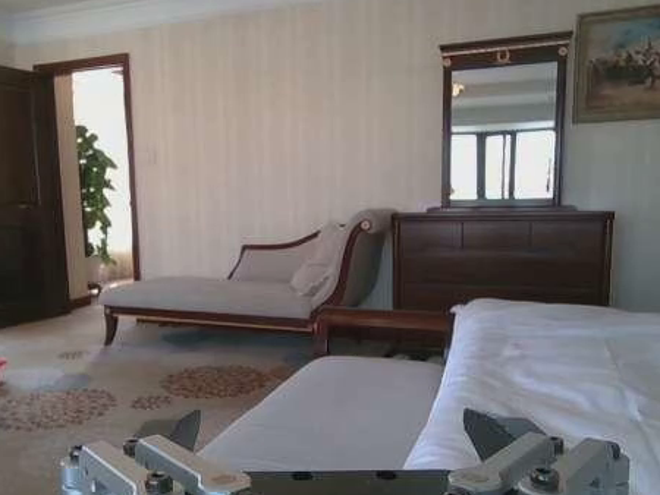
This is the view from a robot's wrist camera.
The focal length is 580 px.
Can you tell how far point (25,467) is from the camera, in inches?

Approximately 78.3 in

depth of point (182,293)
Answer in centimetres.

Approximately 362.3 cm

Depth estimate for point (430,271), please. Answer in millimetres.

Approximately 3332 mm

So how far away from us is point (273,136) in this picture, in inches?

Approximately 161.3 in

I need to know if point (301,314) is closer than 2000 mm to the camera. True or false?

False

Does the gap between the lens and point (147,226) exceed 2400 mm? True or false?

True

